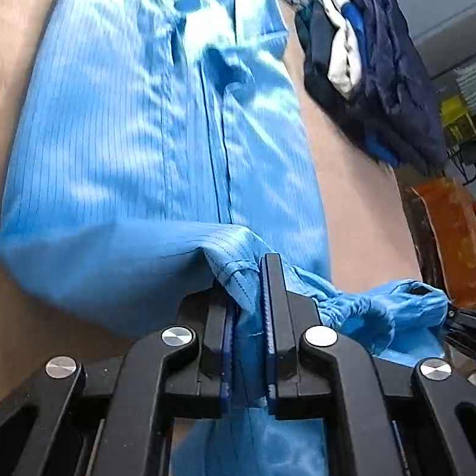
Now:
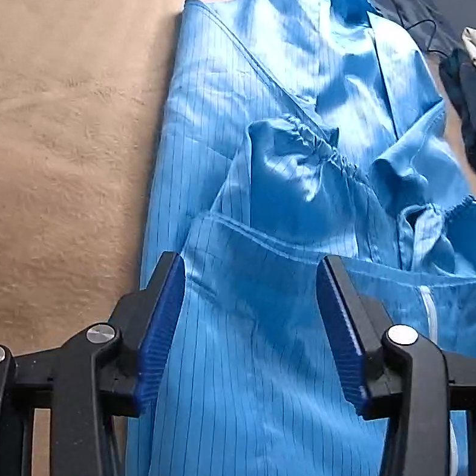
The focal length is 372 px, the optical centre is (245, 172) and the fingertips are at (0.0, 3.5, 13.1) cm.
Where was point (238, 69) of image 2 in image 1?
out of view
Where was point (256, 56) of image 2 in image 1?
out of view
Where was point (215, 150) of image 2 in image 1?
[95, 11]
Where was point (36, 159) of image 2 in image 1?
out of view
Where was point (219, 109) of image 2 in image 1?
out of view
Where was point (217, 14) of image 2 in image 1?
out of view
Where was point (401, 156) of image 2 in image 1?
[232, 51]
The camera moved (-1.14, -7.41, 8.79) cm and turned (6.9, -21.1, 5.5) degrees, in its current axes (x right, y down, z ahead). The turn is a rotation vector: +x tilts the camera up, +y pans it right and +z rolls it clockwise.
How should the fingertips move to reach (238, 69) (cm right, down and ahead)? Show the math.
Same point in image 1: out of view, so can't triangulate
Depth by eye ≈ 26.2 cm
Right of the camera ≈ -0.6 cm
Down from the camera ≈ -7.4 cm
Offset = (right, down, depth) - fingertips = (-0.6, -7.4, 26.2) - (0.0, 3.5, 13.1) = (-0.6, -10.9, 13.1) cm
Between the fingers? no
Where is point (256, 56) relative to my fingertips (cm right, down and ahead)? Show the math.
Same point in image 1: out of view, so can't triangulate
Depth by eye ≈ 27.9 cm
Right of the camera ≈ 0.8 cm
Down from the camera ≈ -9.0 cm
Offset = (right, down, depth) - fingertips = (0.8, -9.0, 27.9) - (0.0, 3.5, 13.1) = (0.8, -12.5, 14.8) cm
Between the fingers? no
